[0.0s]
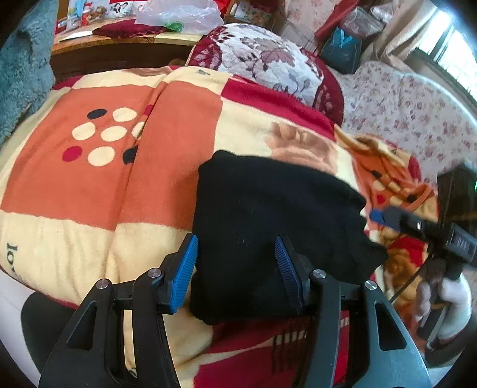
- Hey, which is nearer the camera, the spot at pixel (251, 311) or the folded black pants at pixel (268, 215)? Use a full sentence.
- Comparing the spot at pixel (251, 311) and the folded black pants at pixel (268, 215), the smaller distance from the camera belongs to the spot at pixel (251, 311).
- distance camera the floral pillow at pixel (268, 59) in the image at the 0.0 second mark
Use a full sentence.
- The distance from the camera to the floral pillow at pixel (268, 59) in the image at the 0.0 second mark is 41 centimeters.
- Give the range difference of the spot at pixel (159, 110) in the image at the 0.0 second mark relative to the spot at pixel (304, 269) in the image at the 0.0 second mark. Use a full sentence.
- Compared with the spot at pixel (304, 269) in the image at the 0.0 second mark, the spot at pixel (159, 110) in the image at the 0.0 second mark is farther from the lens by 14 centimeters.
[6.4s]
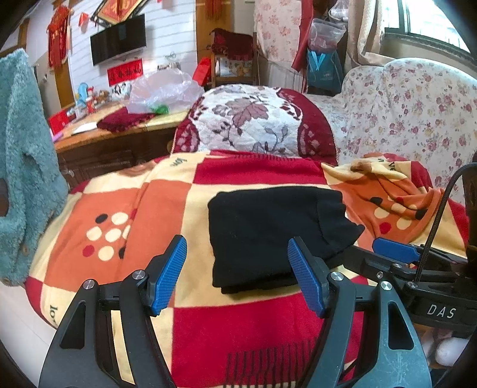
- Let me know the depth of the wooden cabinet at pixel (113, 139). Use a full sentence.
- The camera sees the wooden cabinet at pixel (113, 139) at a depth of 69 centimeters.
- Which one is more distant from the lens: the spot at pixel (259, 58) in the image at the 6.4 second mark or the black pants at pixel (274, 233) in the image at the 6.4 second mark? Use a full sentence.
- Of the spot at pixel (259, 58) in the image at the 6.4 second mark and the black pants at pixel (274, 233) in the image at the 6.4 second mark, the camera is farther from the spot at pixel (259, 58) in the image at the 6.4 second mark.
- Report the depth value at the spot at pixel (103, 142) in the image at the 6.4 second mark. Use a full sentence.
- The camera sees the spot at pixel (103, 142) in the image at the 6.4 second mark at a depth of 69 centimeters.
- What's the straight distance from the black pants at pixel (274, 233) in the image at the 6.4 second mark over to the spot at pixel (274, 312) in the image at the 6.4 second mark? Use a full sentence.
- The estimated distance from the spot at pixel (274, 312) in the image at the 6.4 second mark to the black pants at pixel (274, 233) in the image at the 6.4 second mark is 11 centimeters.
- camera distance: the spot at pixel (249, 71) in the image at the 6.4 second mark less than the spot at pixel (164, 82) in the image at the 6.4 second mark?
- no
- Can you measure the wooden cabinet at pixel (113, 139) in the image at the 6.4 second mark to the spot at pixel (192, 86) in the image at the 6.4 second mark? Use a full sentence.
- The vector from the wooden cabinet at pixel (113, 139) in the image at the 6.4 second mark to the spot at pixel (192, 86) in the image at the 6.4 second mark has a length of 45 centimeters.
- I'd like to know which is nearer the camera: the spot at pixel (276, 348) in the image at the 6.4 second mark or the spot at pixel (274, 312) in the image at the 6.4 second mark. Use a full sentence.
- Weighing the spot at pixel (276, 348) in the image at the 6.4 second mark against the spot at pixel (274, 312) in the image at the 6.4 second mark for camera distance, the nearer is the spot at pixel (276, 348) in the image at the 6.4 second mark.
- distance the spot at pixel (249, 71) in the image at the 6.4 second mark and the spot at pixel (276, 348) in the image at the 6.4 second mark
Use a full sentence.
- From the spot at pixel (249, 71) in the image at the 6.4 second mark to the spot at pixel (276, 348) in the image at the 6.4 second mark it is 166 centimeters.
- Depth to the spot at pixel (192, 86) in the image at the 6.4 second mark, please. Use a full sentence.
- Measured from the camera, the spot at pixel (192, 86) in the image at the 6.4 second mark is 73 centimeters away.
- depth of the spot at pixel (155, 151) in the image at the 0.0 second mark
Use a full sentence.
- The camera is separated from the spot at pixel (155, 151) in the image at the 0.0 second mark by 18 centimeters.
